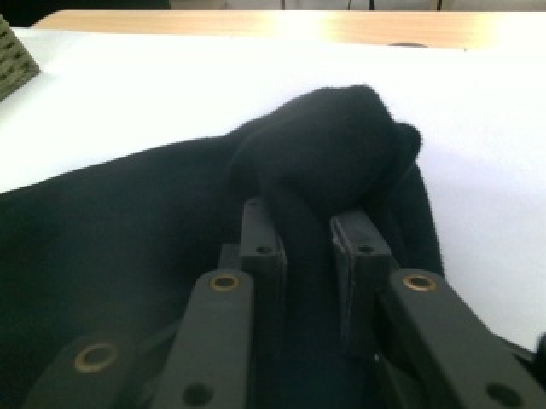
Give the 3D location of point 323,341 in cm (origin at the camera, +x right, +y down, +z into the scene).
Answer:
(1.1, 3.1, 8.4)

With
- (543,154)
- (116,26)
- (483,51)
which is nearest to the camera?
(543,154)

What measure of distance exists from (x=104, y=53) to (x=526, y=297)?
41.3 centimetres

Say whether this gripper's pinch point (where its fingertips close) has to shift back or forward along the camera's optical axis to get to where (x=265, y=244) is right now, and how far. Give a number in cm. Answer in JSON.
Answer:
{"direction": "back", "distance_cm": 3.0}

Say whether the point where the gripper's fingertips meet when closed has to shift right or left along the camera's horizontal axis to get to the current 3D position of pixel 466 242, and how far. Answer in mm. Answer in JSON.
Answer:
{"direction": "right", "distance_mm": 85}

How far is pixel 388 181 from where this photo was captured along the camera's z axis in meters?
0.10

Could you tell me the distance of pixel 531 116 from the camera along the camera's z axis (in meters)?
0.22

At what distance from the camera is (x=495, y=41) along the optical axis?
0.31 meters

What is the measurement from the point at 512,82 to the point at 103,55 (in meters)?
0.37

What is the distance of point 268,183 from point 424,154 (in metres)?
0.15

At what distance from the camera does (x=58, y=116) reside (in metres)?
0.32

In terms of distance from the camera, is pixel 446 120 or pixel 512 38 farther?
pixel 512 38

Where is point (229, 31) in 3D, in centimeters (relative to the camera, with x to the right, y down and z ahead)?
(-4.8, -19.2, 40.8)

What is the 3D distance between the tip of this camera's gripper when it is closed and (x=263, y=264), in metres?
0.04

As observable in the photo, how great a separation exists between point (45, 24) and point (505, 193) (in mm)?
633

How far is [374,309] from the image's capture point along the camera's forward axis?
0.08 meters

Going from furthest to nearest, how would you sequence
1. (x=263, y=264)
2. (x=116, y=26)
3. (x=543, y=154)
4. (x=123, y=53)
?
1. (x=116, y=26)
2. (x=123, y=53)
3. (x=543, y=154)
4. (x=263, y=264)

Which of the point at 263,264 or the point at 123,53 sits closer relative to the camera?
the point at 263,264

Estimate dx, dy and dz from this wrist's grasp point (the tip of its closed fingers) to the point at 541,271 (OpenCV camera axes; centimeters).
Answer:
(10.9, 2.3, 4.8)

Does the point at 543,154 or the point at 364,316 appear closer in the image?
the point at 364,316

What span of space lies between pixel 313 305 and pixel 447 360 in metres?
0.04

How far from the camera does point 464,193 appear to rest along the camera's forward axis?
193 mm

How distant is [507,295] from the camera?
0.16 meters

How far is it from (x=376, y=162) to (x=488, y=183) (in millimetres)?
129

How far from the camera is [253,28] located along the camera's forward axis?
0.40 m

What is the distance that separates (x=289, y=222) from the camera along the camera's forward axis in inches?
3.61

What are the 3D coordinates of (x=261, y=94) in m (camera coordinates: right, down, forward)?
(-0.009, -0.084, 0.282)
